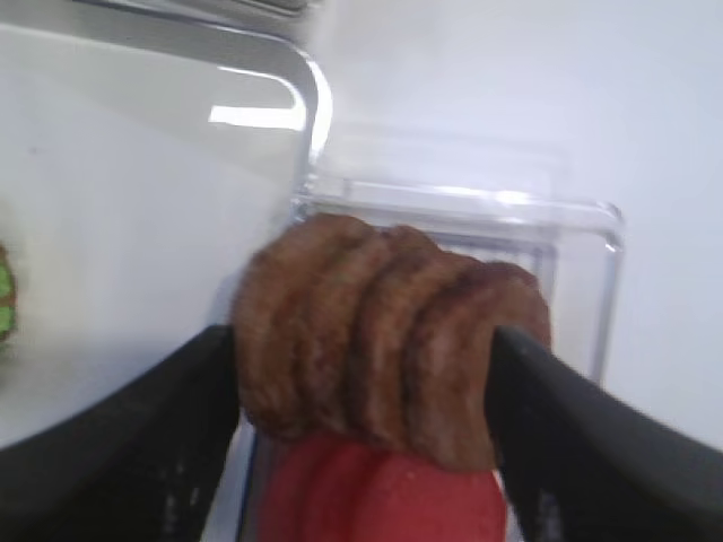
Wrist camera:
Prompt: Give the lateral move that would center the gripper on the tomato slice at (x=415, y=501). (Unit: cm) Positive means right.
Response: 2.3

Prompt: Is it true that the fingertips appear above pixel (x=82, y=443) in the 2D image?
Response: yes

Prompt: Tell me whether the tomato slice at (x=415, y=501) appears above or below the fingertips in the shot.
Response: below

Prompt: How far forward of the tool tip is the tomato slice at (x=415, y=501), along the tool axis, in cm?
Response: 7.7

